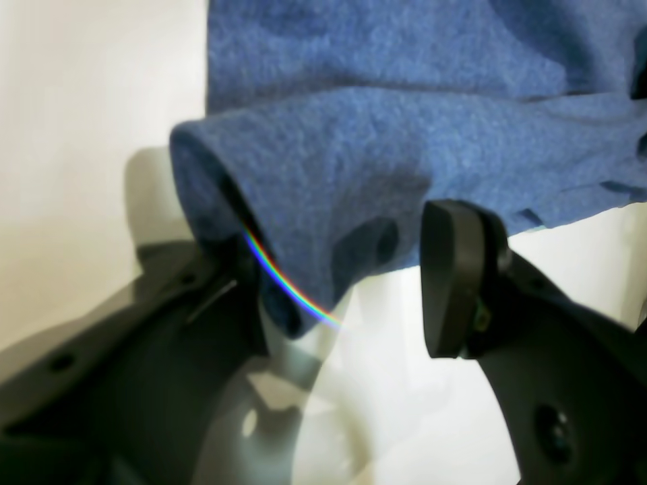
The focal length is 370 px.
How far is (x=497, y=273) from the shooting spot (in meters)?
0.079

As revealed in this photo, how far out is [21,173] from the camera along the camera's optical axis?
9.9cm

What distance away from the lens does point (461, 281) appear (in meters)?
0.081

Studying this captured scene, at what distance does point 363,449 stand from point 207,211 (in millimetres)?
114

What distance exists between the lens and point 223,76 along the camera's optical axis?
0.374ft

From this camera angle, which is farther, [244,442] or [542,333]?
[244,442]

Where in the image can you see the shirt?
(406, 135)

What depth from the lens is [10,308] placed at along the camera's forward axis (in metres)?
0.098

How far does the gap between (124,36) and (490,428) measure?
23.4cm

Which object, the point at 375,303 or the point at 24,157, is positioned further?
the point at 375,303

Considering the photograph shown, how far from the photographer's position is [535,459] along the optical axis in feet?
0.227

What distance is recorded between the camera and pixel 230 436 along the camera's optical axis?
0.408 ft

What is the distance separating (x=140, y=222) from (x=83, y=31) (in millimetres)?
52

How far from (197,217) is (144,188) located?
0.018m

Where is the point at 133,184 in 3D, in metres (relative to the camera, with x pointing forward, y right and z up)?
(0.109, -0.052, 0.016)

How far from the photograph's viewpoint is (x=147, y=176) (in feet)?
0.363

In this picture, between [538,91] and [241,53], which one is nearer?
[241,53]

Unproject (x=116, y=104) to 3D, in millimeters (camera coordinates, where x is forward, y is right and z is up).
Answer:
(108, -56, 38)
